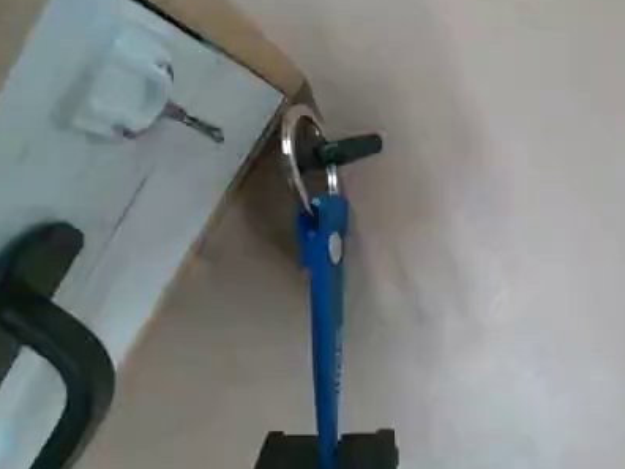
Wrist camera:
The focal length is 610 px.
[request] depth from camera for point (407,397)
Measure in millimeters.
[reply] The camera is 299 millimeters from point (407,397).
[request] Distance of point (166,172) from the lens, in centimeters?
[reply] Roughly 19.7 centimeters from the viewpoint.
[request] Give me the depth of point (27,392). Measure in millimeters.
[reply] 199 millimeters from the camera.
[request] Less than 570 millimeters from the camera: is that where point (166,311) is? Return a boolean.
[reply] true
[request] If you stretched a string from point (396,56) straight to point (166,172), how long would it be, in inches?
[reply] roughly 5.4 inches
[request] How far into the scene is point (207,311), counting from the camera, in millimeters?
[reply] Maybe 310 millimeters.
